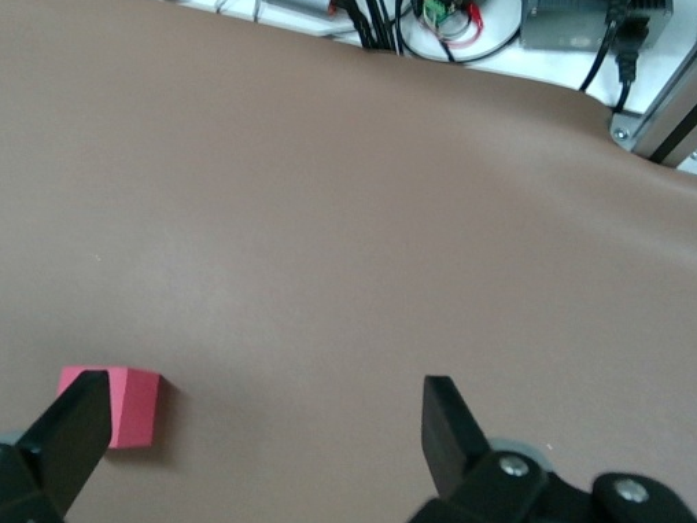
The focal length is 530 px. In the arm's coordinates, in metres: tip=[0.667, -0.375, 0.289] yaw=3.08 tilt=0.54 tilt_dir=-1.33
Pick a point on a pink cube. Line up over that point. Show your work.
Pink cube: at (133, 386)
Spot straight below the gripper: (355, 425)
Offset right in the image ≈ -0.171 m
Offset up in the image ≈ 0.032 m
Image right, in the arm's axes = (cos(yaw), sin(yaw)) = (cos(3.08), sin(3.08)) = (-0.998, 0.062)
Image up, in the arm's axes = (-sin(yaw), cos(yaw)) = (-0.062, -0.998)
Move = offset right × image right + offset up × image up = -0.171 × (-0.998, 0.062) + 0.032 × (-0.062, -0.998) = (0.169, -0.043) m
Goal = tip + move = (0.667, -0.375) + (0.169, -0.043) = (0.836, -0.418) m
Distance to move = √(0.169² + (-0.043)²) = 0.174 m
Lined up already (within 0.02 m)? 0.174 ≥ 0.02, so no
